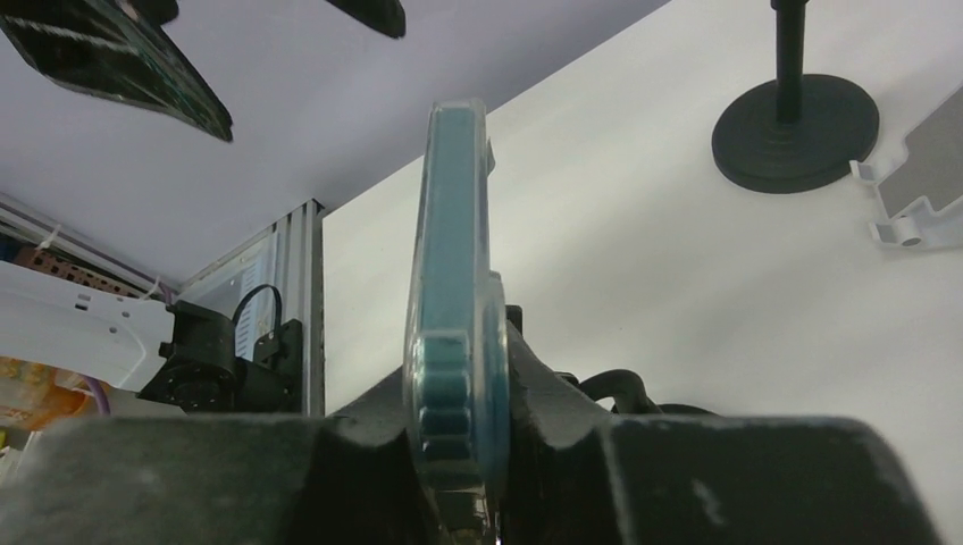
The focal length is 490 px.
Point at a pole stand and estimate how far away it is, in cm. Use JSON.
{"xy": [787, 147], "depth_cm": 37.1}
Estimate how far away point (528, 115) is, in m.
0.571
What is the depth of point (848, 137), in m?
0.353
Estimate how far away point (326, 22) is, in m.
0.547
